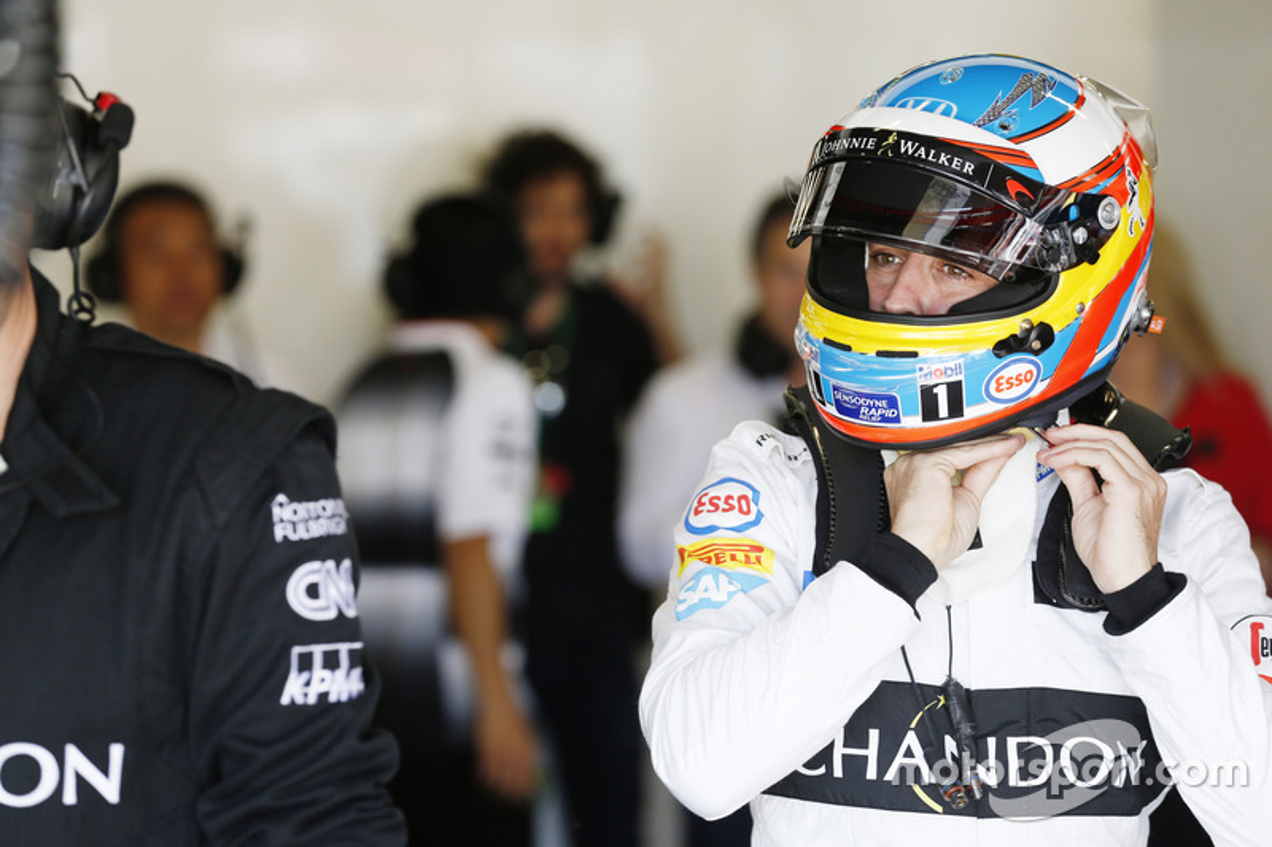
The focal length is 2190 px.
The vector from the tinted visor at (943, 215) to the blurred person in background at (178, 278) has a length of 1.4 m.
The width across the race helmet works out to 0.3 m.
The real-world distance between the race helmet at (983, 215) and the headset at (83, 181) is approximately 0.7 m.
